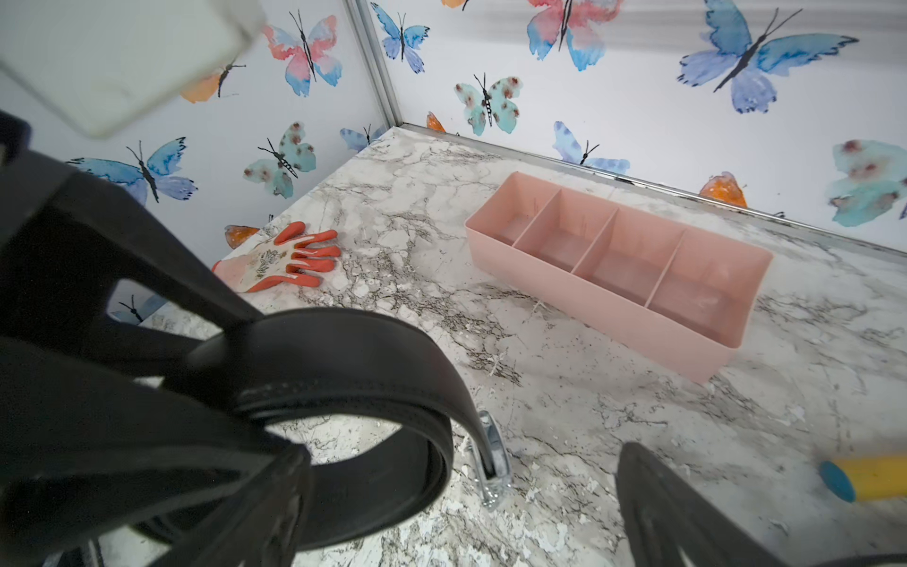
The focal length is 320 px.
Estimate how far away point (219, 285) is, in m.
0.094
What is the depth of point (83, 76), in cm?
41.8
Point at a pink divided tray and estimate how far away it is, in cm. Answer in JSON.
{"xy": [700, 282], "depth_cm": 36.0}
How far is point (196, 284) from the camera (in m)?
0.088
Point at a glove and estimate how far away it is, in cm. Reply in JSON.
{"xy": [275, 262], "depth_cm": 49.7}
